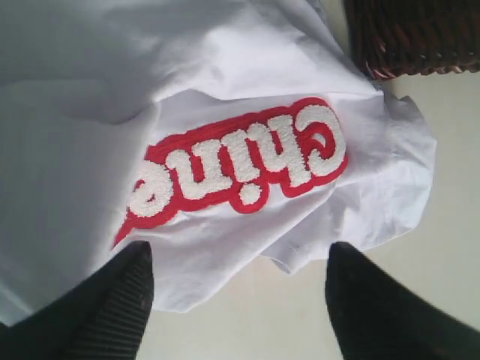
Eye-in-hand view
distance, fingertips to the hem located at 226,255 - 20 centimeters
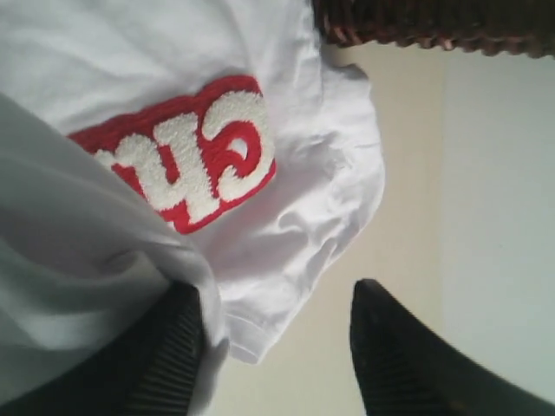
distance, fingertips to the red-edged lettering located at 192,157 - 15 centimeters
